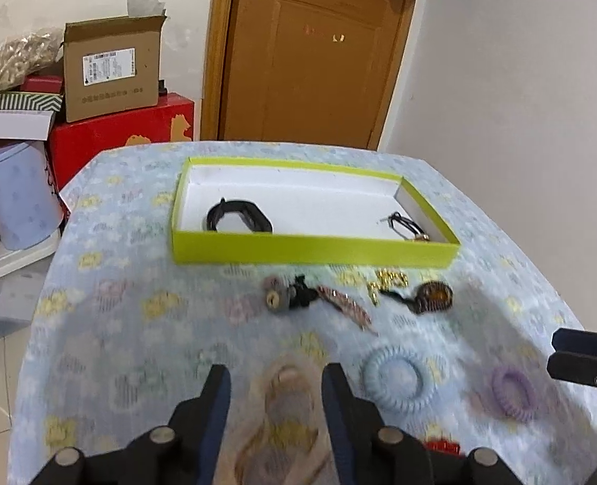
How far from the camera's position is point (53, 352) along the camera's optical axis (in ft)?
0.532

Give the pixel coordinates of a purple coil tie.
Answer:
(513,394)

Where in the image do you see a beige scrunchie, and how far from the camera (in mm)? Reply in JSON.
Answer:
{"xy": [279, 434], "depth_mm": 159}

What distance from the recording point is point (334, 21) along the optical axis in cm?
100.8

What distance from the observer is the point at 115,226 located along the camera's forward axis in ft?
0.924

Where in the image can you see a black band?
(240, 215)

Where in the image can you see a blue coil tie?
(396,384)

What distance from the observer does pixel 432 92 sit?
131.2cm

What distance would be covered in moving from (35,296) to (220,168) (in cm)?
67.7

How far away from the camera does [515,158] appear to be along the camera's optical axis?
1047 millimetres

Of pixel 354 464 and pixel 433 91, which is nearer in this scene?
pixel 354 464

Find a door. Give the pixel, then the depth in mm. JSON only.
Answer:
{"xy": [311, 58], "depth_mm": 1062}

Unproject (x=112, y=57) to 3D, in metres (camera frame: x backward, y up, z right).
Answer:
(-0.586, 0.459, -0.420)

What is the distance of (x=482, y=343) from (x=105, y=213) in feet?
1.280

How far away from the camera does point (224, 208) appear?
30.4 centimetres

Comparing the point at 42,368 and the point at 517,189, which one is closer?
the point at 42,368

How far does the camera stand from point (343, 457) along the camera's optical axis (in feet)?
0.232

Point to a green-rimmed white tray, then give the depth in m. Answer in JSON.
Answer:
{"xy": [316, 247], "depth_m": 0.275}

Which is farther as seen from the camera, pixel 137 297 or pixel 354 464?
pixel 137 297

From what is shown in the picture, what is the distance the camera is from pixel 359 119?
1403mm

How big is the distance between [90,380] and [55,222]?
0.680 metres

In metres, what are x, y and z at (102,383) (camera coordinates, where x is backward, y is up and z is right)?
(-0.157, -0.083, -0.119)

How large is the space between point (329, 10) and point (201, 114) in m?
0.609
